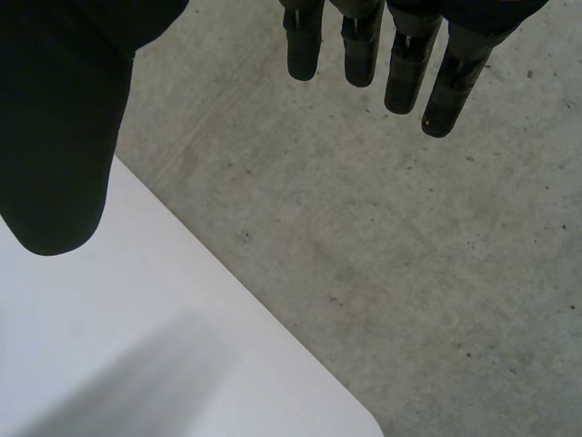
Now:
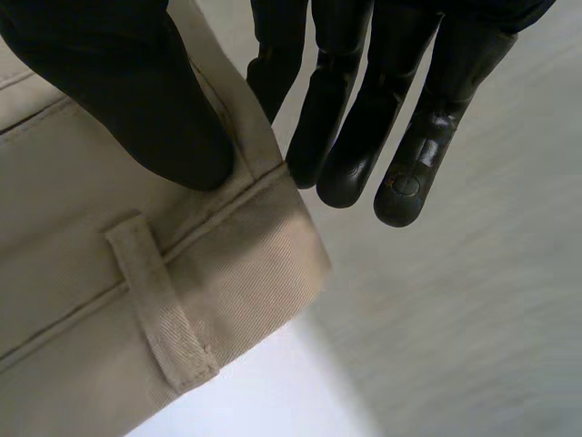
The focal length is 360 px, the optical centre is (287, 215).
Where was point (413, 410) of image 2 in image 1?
[422, 362]
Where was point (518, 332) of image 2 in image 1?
[497, 268]
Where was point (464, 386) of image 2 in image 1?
[462, 329]
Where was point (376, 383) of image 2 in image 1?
[383, 346]
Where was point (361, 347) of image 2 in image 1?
[362, 316]
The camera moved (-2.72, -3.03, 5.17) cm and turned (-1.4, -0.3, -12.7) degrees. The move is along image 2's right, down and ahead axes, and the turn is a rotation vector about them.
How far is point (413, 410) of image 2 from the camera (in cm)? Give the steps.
In image 1: (422, 362)
Lens distortion: small
With the camera's turn undone = (422, 362) rotated by (1.4, 0.3, 12.7) degrees = (388, 378)
Parallax in y = 378 - 410 = -32 px
Pixels from centre = 378 - 215 = 163 px
Depth = (focal length * move down - pixels from centre * move ahead) / parallax = (360 * (-3.03) - 163 * 5.17) / (-32) = (-1090.8 - 842.71) / (-32) = -1933.51 / (-32) = 60.4 cm
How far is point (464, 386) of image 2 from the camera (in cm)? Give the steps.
In image 1: (462, 329)
Lens distortion: small
With the camera's turn undone = (462, 329) rotated by (1.4, 0.3, 12.7) degrees = (435, 355)
Parallax in y = 355 - 386 = -31 px
Pixels from centre = 355 - 215 = 140 px
Depth = (focal length * move down - pixels from centre * move ahead) / parallax = (360 * (-3.03) - 140 * 5.17) / (-31) = (-1090.8 - 723.8) / (-31) = -1814.6 / (-31) = 58.5 cm
